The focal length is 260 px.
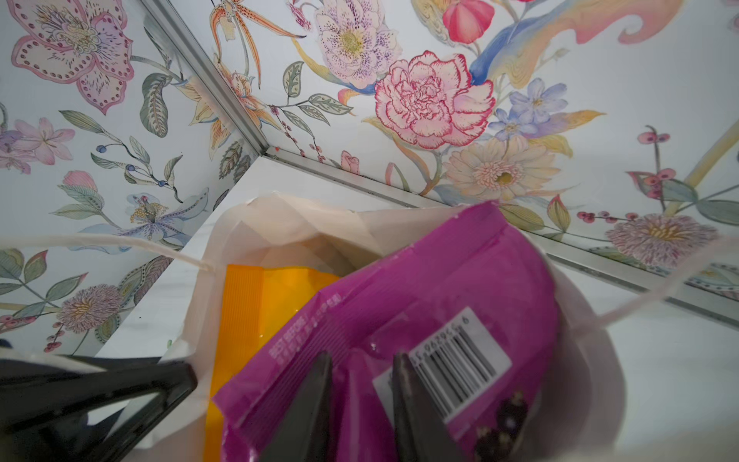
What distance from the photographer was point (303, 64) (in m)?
0.387

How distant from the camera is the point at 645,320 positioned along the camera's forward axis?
294 mm

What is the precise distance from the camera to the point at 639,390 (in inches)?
10.56

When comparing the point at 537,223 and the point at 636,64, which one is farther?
the point at 537,223

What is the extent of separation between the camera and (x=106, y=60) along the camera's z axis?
15.97 inches

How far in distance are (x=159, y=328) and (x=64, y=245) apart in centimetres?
20.2

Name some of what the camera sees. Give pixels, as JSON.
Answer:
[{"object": "purple packet", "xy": [419, 287]}]

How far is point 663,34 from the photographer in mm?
185

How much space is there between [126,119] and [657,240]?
0.793 meters

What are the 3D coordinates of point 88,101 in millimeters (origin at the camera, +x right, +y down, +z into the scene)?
(-425, -172, 404)

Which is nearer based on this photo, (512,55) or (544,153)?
(512,55)

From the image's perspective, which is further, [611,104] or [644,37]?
[611,104]

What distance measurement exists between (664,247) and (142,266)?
855mm

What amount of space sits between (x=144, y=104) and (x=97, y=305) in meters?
0.370

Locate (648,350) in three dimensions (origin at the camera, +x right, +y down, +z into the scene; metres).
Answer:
(0.314, 0.134, 0.281)

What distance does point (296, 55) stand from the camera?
37.9cm

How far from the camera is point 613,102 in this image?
0.756 feet

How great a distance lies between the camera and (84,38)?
1.246 feet
